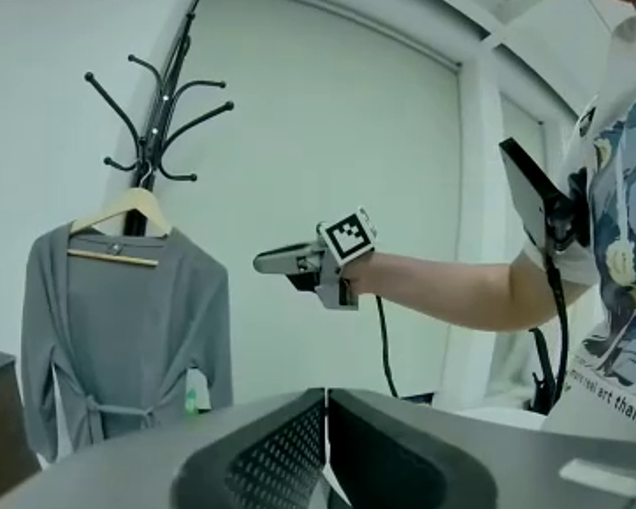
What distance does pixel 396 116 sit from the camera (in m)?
1.151

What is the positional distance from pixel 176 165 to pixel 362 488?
104.3 cm

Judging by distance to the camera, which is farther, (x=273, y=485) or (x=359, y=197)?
(x=359, y=197)

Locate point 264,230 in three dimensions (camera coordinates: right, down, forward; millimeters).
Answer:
(-197, -88, 967)

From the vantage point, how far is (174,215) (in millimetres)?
881

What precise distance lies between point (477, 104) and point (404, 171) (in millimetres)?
629

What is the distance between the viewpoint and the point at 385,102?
113.4 cm

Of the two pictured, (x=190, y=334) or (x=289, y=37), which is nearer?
(x=190, y=334)

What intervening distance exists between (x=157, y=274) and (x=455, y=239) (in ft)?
4.205

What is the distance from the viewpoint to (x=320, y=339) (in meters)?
1.014

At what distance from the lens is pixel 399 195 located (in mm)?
1146

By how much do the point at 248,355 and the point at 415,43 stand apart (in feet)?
5.719

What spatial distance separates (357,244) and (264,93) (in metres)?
0.901

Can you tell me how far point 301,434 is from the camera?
0.269ft

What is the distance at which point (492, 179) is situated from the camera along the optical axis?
1.162 metres

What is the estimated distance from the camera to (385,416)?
7.7 centimetres

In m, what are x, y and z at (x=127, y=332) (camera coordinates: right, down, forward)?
(-0.395, 0.159, 0.472)

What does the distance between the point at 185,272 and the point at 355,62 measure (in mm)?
1189

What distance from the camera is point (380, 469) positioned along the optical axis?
0.068 meters

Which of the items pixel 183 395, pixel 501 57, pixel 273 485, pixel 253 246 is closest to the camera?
pixel 273 485

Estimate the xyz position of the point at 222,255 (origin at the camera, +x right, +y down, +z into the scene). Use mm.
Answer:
(-343, 2, 924)

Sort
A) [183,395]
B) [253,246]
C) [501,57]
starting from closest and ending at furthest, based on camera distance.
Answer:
1. [183,395]
2. [253,246]
3. [501,57]
